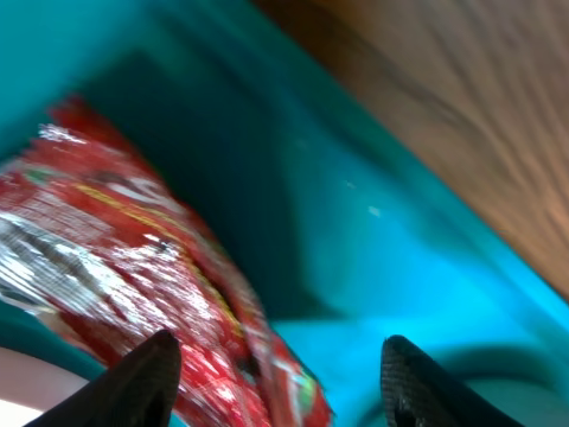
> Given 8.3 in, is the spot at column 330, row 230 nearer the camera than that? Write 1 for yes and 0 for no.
1
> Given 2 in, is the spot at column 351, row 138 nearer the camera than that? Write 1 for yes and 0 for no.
0
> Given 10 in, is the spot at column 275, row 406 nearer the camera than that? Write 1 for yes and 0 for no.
1
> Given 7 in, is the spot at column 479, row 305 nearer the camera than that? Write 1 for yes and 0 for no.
1
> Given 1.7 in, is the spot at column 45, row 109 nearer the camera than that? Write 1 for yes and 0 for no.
0
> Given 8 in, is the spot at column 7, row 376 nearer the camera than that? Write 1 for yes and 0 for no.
1
